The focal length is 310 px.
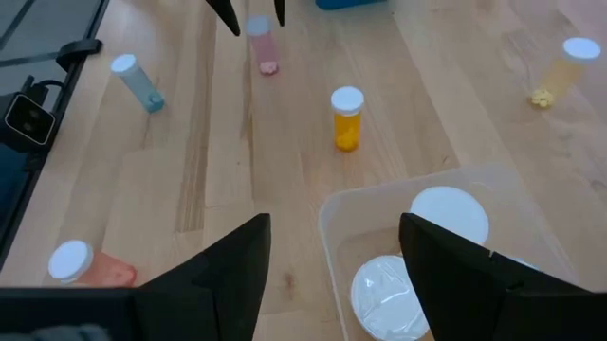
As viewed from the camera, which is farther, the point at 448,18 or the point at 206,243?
the point at 448,18

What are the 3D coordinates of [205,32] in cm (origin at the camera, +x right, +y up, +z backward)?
(-13.7, 19.1, -41.7)

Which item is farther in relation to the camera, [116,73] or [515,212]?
[116,73]

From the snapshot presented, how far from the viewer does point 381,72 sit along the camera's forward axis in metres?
0.341

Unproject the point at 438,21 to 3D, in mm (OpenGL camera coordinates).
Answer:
(164, 186, -375)

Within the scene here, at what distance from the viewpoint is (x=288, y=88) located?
0.344 metres

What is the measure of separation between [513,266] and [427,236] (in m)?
0.022

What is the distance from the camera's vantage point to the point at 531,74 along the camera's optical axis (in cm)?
31.5

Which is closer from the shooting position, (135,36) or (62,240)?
(62,240)

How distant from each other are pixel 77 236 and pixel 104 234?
1.05 inches

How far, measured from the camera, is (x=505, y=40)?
346 mm

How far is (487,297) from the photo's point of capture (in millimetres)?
62

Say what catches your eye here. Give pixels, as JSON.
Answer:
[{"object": "clear bin", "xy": [334, 217]}]

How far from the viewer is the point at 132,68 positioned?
11.91 inches

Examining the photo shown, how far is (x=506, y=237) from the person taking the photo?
235 mm

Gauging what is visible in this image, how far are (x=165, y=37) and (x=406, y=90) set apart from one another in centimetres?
33.2

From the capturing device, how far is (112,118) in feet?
1.152

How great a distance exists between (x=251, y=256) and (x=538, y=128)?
1.025 feet
